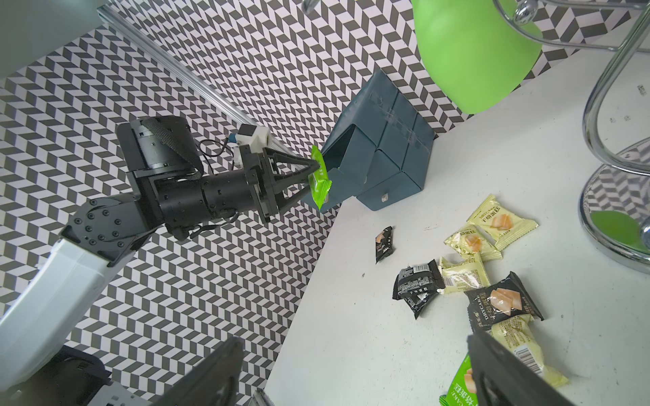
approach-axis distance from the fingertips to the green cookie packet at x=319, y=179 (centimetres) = 26.2
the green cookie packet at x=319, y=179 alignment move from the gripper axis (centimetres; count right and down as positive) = (-3.6, 2.5)
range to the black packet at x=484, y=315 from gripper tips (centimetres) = 24.9
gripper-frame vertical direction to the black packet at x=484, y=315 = down
